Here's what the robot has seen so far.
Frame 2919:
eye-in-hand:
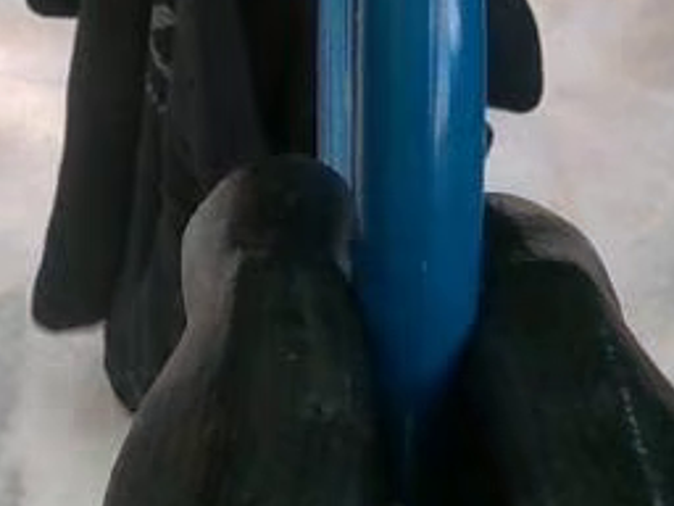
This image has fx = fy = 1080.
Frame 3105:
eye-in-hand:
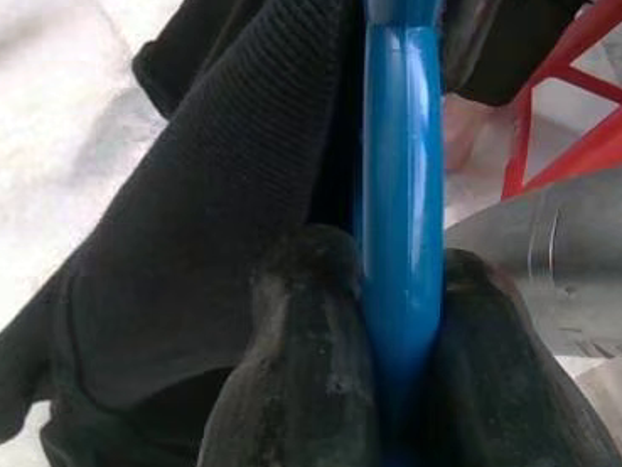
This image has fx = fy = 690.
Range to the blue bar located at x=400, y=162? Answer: Around 7.1 centimeters.
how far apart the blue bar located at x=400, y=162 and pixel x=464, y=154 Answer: I get 103.4 centimeters.
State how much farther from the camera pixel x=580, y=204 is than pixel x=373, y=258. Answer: Something like 28.6 centimeters.
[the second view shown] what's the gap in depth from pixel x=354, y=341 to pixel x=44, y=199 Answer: Approximately 81.8 centimeters.
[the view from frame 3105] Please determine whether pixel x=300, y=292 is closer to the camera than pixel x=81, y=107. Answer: Yes.
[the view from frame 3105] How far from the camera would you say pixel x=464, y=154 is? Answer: Approximately 107.1 centimeters.
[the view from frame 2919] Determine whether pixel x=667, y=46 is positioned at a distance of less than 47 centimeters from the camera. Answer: No.
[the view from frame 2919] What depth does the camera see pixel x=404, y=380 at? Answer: The depth is 7.3 centimeters.
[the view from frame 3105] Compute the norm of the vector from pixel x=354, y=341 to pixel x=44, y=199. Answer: Just about 89.2 centimeters.
